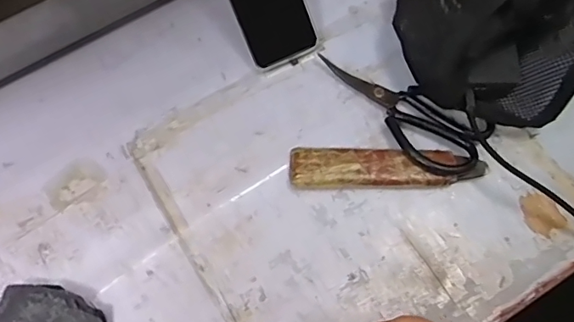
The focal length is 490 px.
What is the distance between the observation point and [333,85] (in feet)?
1.684

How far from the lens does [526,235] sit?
1.519 feet

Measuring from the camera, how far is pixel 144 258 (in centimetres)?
46.9

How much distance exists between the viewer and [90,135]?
0.511m

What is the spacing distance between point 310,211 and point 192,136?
14.6 centimetres

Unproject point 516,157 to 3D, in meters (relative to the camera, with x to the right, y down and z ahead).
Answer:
(0.230, -0.004, 0.489)

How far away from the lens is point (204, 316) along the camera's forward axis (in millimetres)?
447

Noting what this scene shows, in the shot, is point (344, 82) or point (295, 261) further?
point (344, 82)

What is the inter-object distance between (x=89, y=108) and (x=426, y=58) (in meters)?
0.351

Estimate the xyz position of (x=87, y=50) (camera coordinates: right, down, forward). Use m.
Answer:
(-0.224, -0.124, 0.549)

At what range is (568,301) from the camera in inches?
48.40

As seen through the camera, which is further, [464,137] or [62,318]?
[464,137]

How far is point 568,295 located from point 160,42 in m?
1.183

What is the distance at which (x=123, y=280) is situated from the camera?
461 mm

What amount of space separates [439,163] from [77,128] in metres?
0.370

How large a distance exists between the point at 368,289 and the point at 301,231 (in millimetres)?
81

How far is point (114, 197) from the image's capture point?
0.485 metres

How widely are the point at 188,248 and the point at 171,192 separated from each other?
5.9 cm

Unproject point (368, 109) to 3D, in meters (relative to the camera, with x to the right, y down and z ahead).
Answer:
(0.084, -0.053, 0.504)

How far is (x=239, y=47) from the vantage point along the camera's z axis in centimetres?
53.3
